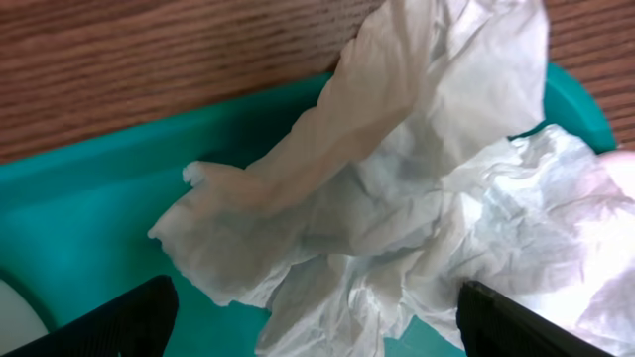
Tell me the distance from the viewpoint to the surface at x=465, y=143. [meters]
0.070
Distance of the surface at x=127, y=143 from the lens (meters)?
0.091
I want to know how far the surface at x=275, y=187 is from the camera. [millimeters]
90
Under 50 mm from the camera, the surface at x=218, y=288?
nope
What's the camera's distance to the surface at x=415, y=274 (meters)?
0.091
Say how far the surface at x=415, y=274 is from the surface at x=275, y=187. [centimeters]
4.7
